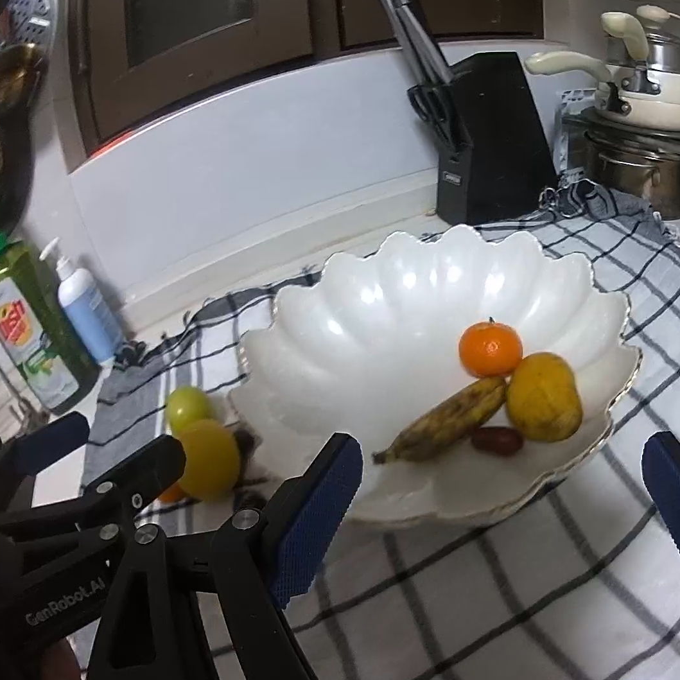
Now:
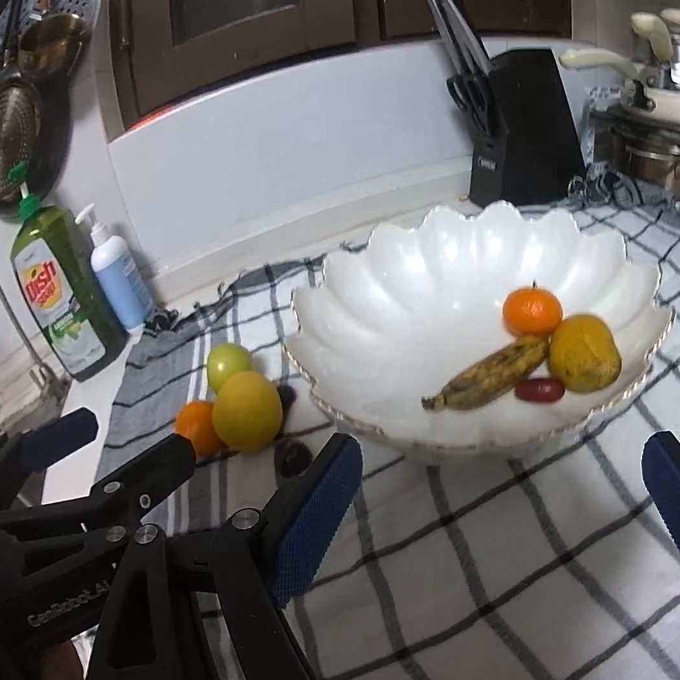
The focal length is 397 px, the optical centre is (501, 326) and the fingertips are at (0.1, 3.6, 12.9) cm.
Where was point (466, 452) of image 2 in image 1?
[408, 524]
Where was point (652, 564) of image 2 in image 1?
[612, 623]
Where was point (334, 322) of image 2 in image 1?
[285, 364]
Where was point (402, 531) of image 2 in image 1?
[358, 587]
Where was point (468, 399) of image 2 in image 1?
[420, 453]
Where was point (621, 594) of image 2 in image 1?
[579, 654]
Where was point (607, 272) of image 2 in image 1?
[572, 302]
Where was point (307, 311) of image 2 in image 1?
[257, 353]
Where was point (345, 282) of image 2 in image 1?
[297, 320]
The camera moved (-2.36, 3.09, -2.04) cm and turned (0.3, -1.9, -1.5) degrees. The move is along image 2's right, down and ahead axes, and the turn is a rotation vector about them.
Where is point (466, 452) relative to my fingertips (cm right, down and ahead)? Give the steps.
Match in image 1: (408, 524)
Lens distortion: too large to triangulate
Estimated depth ≈ 18.4 cm
Right of the camera ≈ -1.7 cm
Down from the camera ≈ 6.1 cm
Offset = (right, down, depth) - fingertips = (-1.7, 6.1, 18.4) - (0.1, 3.6, 12.9) = (-1.8, 2.5, 5.5) cm
Between the fingers? no
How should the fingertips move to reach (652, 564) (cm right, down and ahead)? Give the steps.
Match in image 1: (612, 623)
Lens distortion: too large to triangulate
Estimated depth ≈ 18.5 cm
Right of the camera ≈ 8.6 cm
Down from the camera ≈ 13.6 cm
Offset = (right, down, depth) - fingertips = (8.6, 13.6, 18.5) - (0.1, 3.6, 12.9) = (8.5, 10.0, 5.6) cm
Between the fingers? no
